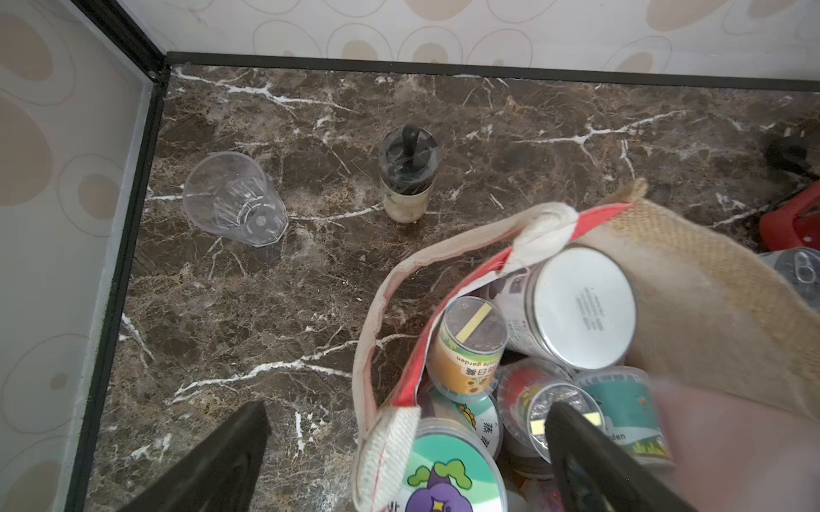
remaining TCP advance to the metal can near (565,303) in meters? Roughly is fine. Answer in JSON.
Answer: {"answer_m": 0.11}
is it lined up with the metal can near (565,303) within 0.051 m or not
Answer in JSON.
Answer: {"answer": false}
